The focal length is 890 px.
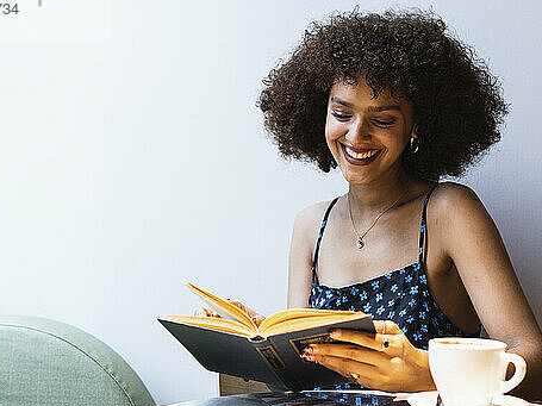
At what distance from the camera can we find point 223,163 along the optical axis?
191 centimetres

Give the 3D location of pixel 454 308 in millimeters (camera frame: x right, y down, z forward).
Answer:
(316, 182, 1532)

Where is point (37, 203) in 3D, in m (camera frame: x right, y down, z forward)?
(-0.52, 0.00, 2.01)

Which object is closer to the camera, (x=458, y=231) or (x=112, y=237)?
(x=458, y=231)

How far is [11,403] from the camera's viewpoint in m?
1.80

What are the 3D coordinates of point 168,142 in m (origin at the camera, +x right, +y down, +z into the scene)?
(-0.22, -0.13, 1.94)

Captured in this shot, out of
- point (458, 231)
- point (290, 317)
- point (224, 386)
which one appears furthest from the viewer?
point (224, 386)

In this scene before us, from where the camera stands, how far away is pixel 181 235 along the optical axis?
1.93 metres

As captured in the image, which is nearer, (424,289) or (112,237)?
(424,289)

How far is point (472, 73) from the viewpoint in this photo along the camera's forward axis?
1.59 metres

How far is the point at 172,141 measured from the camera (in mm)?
1937

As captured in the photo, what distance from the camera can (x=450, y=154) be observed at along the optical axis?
1.62 m

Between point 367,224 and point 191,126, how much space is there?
1.66 feet

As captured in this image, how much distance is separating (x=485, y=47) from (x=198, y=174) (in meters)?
0.65

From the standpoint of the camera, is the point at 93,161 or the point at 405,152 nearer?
the point at 405,152

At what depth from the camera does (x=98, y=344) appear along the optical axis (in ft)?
6.12

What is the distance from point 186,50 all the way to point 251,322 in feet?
3.05

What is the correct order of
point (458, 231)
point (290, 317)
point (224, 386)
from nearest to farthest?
1. point (290, 317)
2. point (458, 231)
3. point (224, 386)

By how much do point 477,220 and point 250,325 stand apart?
485mm

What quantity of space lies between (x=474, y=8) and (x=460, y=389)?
94 centimetres

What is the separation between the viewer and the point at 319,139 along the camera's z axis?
1716 millimetres

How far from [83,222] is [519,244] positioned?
93cm

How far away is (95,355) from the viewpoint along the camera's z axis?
71.4 inches
